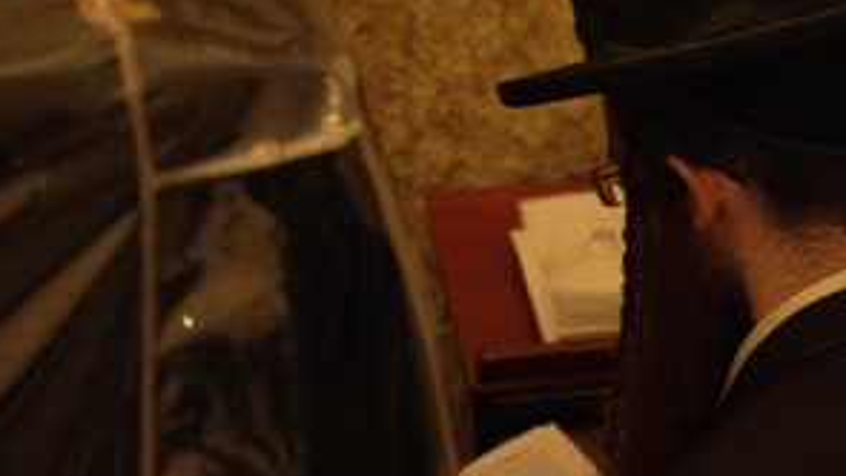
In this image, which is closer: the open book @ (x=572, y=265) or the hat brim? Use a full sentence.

Of the open book @ (x=572, y=265) and the hat brim, the shallower in depth is the hat brim.

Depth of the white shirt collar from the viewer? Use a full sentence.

The depth of the white shirt collar is 1.67 m.

